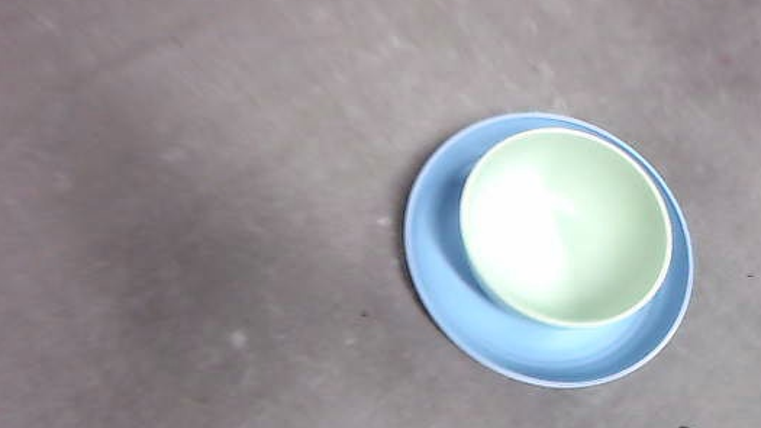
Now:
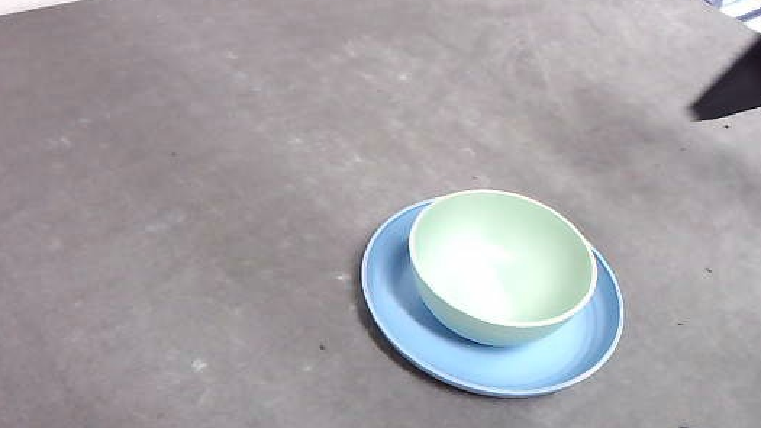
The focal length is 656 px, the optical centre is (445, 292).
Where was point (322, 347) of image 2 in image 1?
[364, 314]
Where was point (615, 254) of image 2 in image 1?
[690, 179]
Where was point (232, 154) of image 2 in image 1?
[248, 39]
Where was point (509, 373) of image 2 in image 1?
[563, 347]
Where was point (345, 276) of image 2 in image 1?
[386, 220]
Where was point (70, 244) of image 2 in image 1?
[79, 181]
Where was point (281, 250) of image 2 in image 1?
[314, 184]
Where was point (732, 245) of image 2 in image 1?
out of view
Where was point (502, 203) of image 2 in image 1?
[569, 140]
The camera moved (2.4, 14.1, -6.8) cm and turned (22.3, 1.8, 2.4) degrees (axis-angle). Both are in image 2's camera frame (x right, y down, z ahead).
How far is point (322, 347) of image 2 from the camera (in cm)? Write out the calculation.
Match in image 1: (364, 314)
Lens distortion: small
With the camera's turn undone = (364, 314) rotated by (-22.3, -1.8, -2.4) degrees = (341, 592)
Shift in y = 592 - 347 = 245 px
Pixels from centre = 592 - 292 = 300 px
Depth = (focal length * move down - pixels from centre * move ahead) / shift = (656 * 14.1 - 300 * (-6.8)) / 245 = (9249.6 - (-2040)) / 245 = 11289.6 / 245 = 46.1 cm
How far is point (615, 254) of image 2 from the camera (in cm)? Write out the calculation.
Match in image 1: (690, 179)
Lens distortion: small
With the camera's turn undone = (690, 179) rotated by (-22.3, -1.8, -2.4) degrees = (669, 428)
Shift in y = 428 - 254 = 174 px
Pixels from centre = 428 - 292 = 136 px
Depth = (focal length * move down - pixels from centre * move ahead) / shift = (656 * 14.1 - 136 * (-6.8)) / 174 = (9249.6 - (-924.8)) / 174 = 10174.4 / 174 = 58.5 cm
